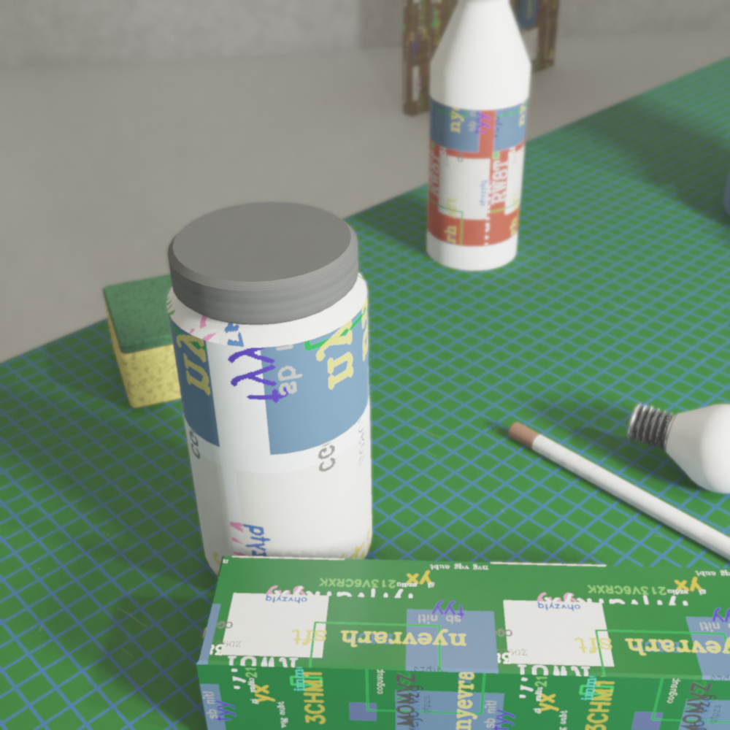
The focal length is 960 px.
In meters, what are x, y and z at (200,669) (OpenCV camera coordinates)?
(-0.050, 0.092, 0.290)

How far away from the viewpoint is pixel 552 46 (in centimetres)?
330.8

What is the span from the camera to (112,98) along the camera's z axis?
3.17m

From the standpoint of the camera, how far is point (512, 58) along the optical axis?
1.670 ft

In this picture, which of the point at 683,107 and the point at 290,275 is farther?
the point at 683,107

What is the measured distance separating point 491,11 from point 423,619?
33.4 cm

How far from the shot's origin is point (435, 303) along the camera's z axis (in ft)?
1.77

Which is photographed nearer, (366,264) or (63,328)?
(366,264)

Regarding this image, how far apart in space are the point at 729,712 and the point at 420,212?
410mm

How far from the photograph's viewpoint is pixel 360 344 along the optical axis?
315 mm

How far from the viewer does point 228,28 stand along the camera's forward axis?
3.48 meters

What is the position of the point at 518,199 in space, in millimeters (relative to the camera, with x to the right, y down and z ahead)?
(90, -97, 563)

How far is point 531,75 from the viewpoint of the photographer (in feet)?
10.78

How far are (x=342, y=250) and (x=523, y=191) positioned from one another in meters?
0.39

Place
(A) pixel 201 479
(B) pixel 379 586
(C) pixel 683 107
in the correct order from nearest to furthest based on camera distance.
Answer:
1. (B) pixel 379 586
2. (A) pixel 201 479
3. (C) pixel 683 107

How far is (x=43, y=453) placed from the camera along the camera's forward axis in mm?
434

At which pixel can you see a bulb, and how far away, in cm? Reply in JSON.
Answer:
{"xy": [690, 441], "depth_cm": 39.2}

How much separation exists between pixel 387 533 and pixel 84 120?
288.0 cm
